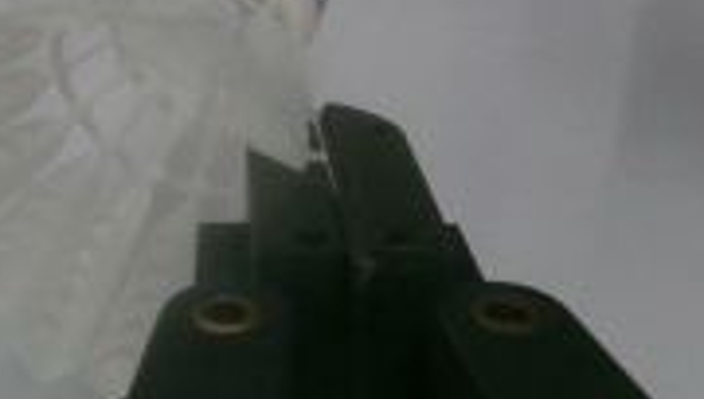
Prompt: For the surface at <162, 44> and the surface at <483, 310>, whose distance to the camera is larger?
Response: The surface at <162, 44>.

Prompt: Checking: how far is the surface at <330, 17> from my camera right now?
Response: Approx. 234 mm.

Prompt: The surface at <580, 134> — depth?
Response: Approx. 260 mm.

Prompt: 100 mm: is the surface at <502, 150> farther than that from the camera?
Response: Yes.

